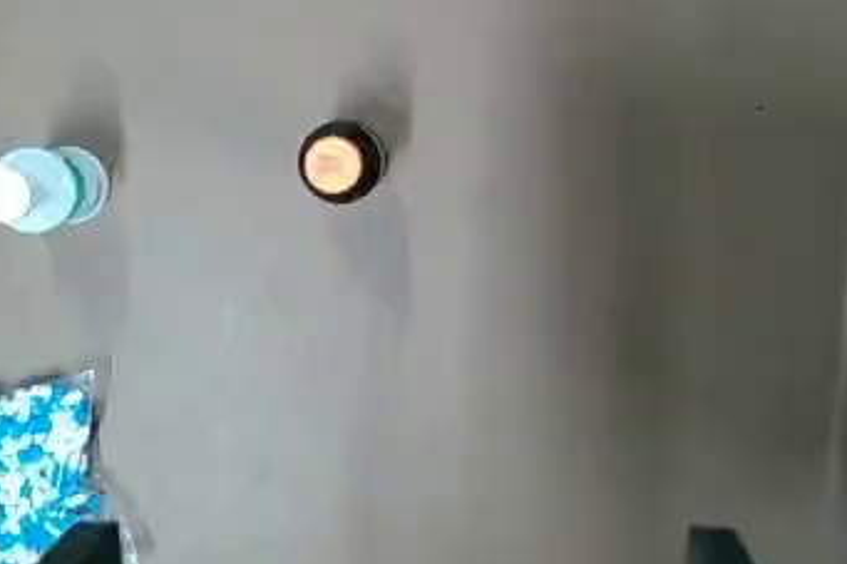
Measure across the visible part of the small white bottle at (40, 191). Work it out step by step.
Physical size ~ 4.4 cm
Endpoints: (40, 150), (40, 232)
Size in the image = 232 - 150 = 82 px
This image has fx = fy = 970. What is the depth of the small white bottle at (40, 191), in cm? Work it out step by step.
Depth = focal length * physical size / size in the image = 970 * 4.4 / 82 = 52.0 cm
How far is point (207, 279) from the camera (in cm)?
59.5
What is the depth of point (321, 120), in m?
0.588
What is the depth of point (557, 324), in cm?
60.4
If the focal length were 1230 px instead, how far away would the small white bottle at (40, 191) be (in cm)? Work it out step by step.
Depth = focal length * physical size / size in the image = 1230 * 4.4 / 82 = 66.0 cm
